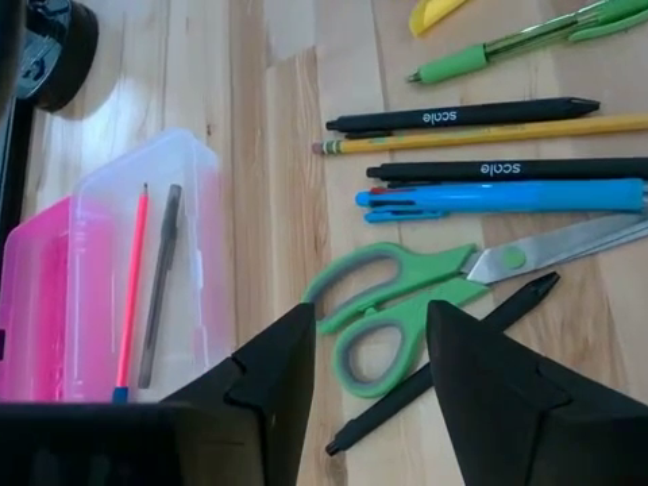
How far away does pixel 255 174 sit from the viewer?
0.31 metres

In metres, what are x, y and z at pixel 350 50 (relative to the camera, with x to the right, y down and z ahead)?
(0.017, -0.124, 0.283)

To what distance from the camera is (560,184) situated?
19.0cm

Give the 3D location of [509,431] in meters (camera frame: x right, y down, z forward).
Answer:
(0.028, 0.029, 0.065)

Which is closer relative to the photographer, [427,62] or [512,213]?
[512,213]

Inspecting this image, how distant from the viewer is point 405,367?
215mm

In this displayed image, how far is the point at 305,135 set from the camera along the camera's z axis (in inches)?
11.37

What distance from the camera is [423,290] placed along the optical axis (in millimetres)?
221

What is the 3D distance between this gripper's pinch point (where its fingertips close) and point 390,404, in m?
0.12

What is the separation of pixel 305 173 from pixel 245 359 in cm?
21.8

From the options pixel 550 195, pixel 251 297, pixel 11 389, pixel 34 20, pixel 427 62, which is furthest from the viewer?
pixel 34 20

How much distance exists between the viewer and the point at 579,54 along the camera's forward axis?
20.5cm

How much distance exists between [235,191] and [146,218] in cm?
9.1

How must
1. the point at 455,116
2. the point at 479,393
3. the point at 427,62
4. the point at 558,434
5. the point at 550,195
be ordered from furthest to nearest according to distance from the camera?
the point at 427,62 → the point at 455,116 → the point at 550,195 → the point at 479,393 → the point at 558,434

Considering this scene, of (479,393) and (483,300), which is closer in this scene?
(479,393)

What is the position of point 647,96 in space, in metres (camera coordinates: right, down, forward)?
(0.142, -0.064, 0.187)

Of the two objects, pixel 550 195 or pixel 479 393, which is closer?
pixel 479 393

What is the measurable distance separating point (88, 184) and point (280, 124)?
0.17 metres

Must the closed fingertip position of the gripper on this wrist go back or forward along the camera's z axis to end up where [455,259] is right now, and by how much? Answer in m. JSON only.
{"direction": "forward", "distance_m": 0.102}

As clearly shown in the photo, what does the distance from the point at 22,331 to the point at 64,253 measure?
81 mm

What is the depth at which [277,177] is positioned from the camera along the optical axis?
29.5 centimetres

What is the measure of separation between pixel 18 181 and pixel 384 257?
0.48 metres

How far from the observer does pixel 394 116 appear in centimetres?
24.6

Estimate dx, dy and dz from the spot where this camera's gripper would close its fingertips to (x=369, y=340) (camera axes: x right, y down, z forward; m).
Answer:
(0.012, 0.033, 0.127)

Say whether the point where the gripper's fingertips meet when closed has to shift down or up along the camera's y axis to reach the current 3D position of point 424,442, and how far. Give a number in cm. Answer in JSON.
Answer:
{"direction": "down", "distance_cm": 7.6}

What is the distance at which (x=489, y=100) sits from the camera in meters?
0.23

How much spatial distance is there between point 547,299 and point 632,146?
0.248 feet
